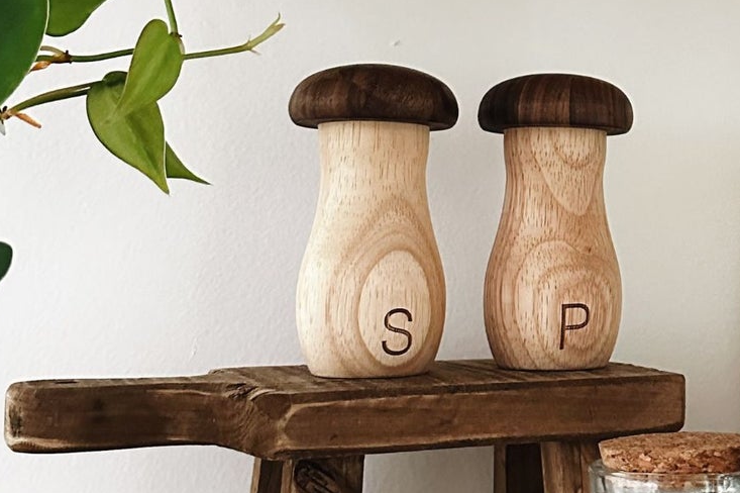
I'd like the real length of the stool seat plank near x=343, y=408, please. Report lengths in centimeters. Digits only.
24.4
